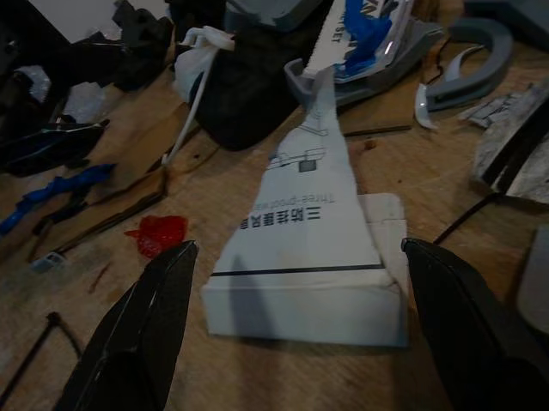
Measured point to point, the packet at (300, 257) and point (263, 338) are 4 centimetres apart.
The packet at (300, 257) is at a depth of 14 centimetres.
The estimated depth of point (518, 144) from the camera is 13 centimetres.
